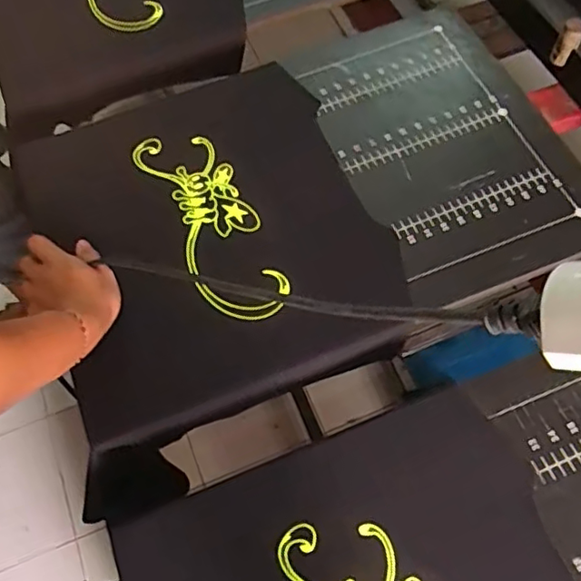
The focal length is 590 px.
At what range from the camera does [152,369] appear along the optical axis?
0.615 meters

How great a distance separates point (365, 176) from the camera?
0.700 metres

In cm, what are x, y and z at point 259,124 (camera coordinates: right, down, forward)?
(-3.9, -20.5, 73.7)

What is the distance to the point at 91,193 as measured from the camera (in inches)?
30.41

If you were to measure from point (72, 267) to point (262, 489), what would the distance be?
0.296 m

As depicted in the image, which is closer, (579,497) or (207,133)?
(579,497)

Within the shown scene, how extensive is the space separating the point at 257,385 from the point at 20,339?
22.1 centimetres

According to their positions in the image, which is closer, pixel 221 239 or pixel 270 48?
pixel 221 239

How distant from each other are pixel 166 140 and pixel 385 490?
0.483 meters

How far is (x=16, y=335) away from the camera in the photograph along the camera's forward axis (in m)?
0.452

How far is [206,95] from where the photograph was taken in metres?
0.747

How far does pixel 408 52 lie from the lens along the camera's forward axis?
2.553 feet

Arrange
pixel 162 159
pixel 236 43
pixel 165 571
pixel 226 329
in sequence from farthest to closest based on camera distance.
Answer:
1. pixel 236 43
2. pixel 162 159
3. pixel 226 329
4. pixel 165 571

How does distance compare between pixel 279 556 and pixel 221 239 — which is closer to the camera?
pixel 279 556

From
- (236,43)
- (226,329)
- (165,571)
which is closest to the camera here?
(165,571)

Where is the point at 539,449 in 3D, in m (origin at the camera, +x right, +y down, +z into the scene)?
(0.226, 0.144, 0.529)

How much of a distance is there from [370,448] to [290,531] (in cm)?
10.1

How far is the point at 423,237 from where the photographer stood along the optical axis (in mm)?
647

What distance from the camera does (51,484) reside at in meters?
1.470

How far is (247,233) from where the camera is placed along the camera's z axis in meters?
0.665

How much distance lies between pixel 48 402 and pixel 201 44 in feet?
3.434

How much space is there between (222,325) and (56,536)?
109.7cm

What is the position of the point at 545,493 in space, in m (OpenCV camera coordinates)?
(0.224, 0.178, 0.513)
